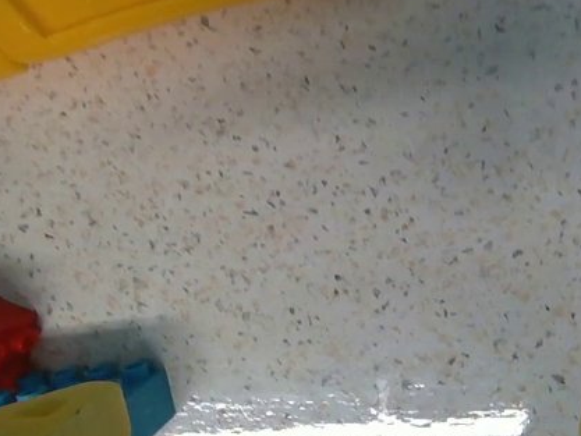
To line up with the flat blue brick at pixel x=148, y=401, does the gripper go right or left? left
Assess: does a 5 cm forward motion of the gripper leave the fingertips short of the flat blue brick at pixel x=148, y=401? yes
